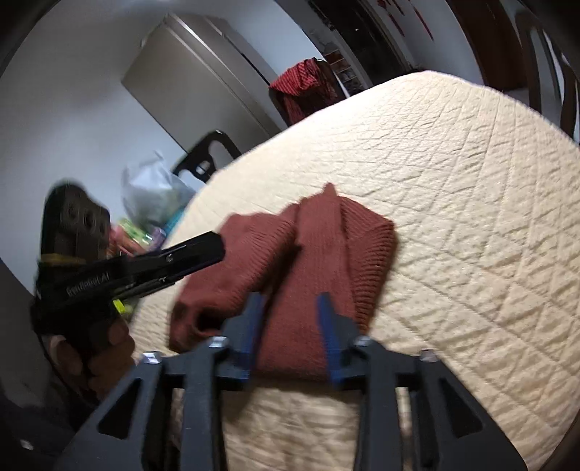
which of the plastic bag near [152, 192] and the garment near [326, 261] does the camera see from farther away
plastic bag
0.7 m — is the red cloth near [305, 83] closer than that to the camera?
no
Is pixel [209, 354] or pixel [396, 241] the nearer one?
pixel [209, 354]
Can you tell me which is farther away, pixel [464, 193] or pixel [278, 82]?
pixel [278, 82]
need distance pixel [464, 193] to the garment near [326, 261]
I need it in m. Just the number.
0.134
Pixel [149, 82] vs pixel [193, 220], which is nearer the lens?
pixel [193, 220]
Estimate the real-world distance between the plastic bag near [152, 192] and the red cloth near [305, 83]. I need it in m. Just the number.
0.859
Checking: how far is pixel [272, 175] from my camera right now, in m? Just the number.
0.442
